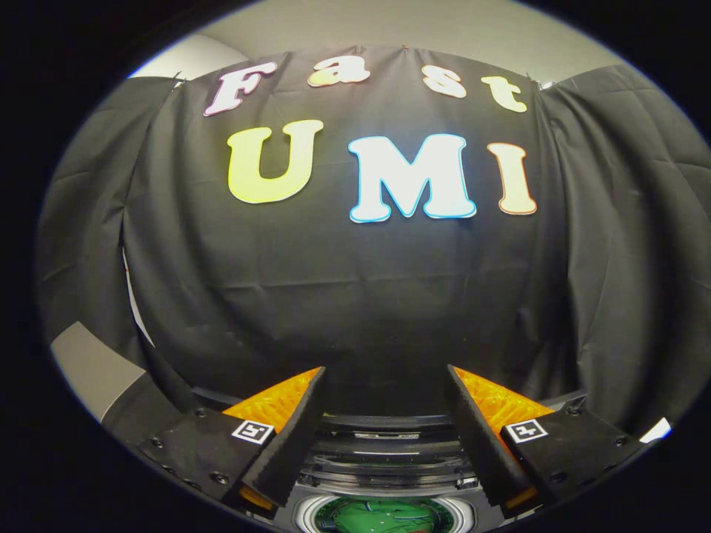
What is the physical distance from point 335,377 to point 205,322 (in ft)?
1.671

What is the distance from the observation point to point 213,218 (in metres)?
0.685

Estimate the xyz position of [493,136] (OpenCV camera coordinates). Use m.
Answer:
(0.448, -0.528, 0.620)

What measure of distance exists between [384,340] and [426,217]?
444mm

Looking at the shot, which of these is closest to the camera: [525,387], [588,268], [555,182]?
[588,268]

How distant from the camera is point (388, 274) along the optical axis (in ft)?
2.246

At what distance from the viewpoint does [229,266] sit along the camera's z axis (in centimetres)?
70.5

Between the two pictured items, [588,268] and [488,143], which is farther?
[488,143]

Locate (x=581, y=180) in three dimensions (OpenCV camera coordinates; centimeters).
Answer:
(76.2, -37.0, 51.3)

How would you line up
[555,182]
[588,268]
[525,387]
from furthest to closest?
[525,387], [555,182], [588,268]

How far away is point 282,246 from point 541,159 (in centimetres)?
98.1

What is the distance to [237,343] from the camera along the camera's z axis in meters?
0.744

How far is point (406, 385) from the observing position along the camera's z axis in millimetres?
730

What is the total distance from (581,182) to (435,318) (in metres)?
0.769

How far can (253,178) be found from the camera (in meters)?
0.682

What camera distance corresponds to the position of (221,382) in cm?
76.0

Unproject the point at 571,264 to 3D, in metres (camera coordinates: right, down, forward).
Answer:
(0.650, -0.016, 0.523)

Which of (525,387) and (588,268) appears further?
(525,387)

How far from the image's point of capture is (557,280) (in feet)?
1.973

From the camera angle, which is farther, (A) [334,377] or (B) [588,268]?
(A) [334,377]

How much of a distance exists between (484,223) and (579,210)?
0.363 m

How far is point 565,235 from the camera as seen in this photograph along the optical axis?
22.38 inches

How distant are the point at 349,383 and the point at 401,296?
0.395 m
